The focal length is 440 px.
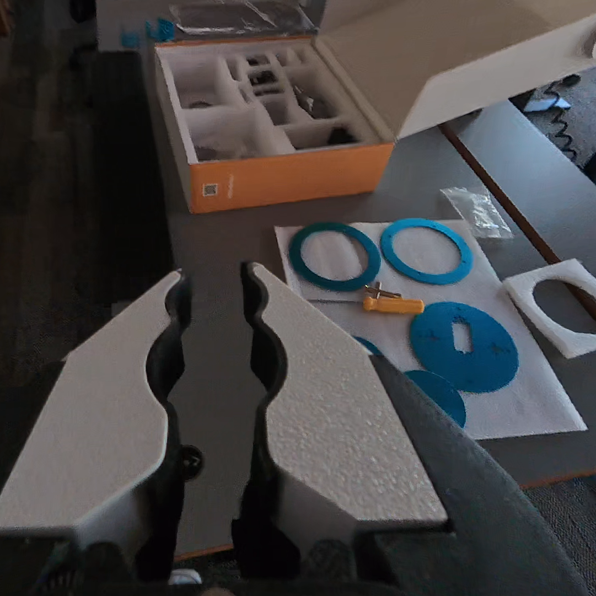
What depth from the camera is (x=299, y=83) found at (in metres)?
0.773

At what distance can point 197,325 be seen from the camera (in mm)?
510

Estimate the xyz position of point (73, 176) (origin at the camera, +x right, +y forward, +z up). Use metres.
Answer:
(-0.891, 1.639, 0.481)

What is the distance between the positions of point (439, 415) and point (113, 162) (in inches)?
26.24

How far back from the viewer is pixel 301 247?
1.996 ft

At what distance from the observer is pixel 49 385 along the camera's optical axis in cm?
8.0

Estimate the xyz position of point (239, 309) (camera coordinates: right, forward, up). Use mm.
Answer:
(-74, 533, -15)

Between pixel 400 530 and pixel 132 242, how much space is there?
542 mm

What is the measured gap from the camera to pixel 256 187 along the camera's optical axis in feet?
2.024

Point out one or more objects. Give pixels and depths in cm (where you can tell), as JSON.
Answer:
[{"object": "sheet", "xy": [538, 397], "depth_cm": 52.9}, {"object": "disc", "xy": [463, 347], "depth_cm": 55.4}, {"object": "screwdriver", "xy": [393, 303], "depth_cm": 55.4}, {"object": "rings", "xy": [334, 256]}]

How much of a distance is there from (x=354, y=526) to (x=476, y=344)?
0.527m

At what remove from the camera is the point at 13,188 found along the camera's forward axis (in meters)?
1.549

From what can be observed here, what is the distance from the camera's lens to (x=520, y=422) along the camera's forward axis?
50.7 cm

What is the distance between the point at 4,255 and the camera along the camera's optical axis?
1360mm
